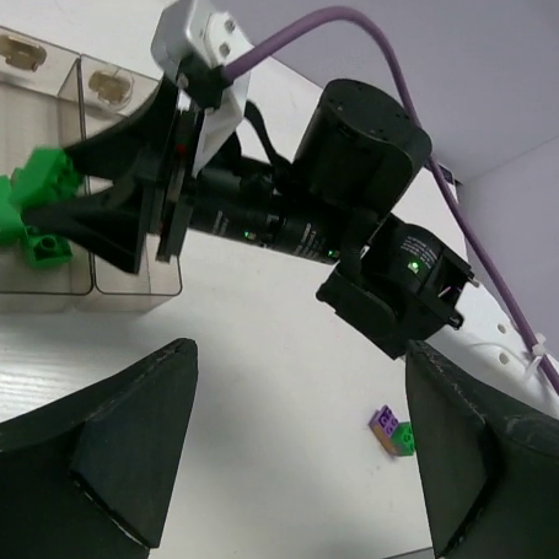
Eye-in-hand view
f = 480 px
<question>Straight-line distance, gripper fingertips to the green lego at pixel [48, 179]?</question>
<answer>27.2 cm</answer>
